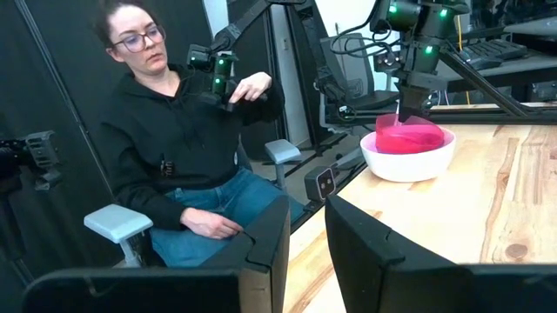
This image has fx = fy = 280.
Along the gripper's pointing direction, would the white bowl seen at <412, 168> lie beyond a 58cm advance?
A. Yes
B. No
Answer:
B
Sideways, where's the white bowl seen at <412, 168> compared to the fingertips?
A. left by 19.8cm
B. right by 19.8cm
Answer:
B
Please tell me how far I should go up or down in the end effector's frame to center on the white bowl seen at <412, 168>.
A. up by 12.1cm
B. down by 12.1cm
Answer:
B
